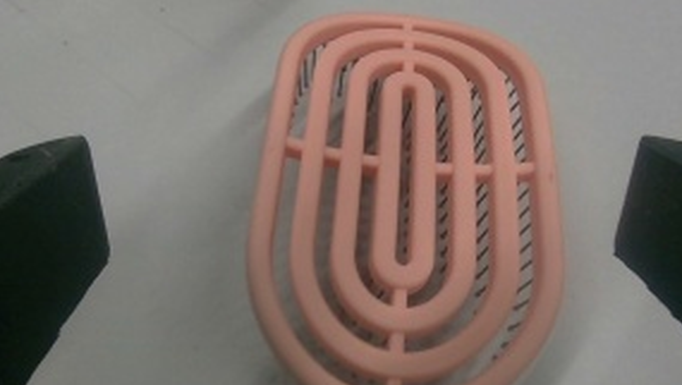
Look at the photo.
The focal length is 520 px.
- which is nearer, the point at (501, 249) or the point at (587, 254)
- the point at (501, 249)
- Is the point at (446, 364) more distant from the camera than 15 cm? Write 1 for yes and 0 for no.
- 0
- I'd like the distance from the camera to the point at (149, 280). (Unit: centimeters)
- 14.9 cm
